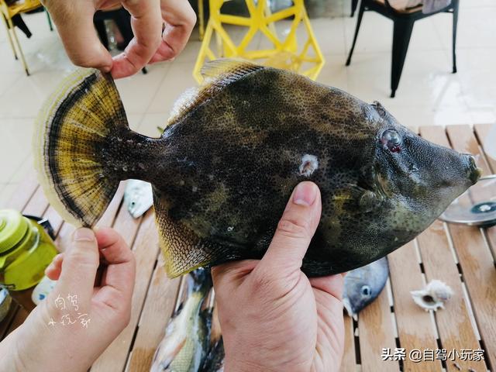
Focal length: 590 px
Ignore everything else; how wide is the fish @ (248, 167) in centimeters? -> 13.6cm
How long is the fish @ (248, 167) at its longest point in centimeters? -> 31.0cm
